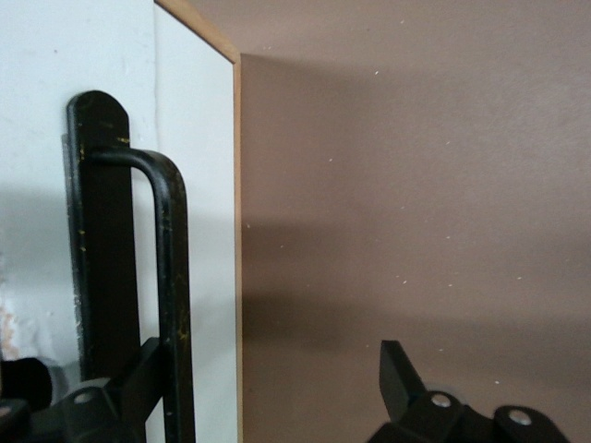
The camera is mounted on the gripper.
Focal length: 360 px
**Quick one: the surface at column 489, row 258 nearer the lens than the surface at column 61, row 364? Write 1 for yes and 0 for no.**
0

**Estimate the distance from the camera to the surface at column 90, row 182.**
Around 14.4 centimeters.

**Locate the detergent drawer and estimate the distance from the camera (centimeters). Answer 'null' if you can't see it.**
null

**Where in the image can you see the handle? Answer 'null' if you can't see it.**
column 171, row 295

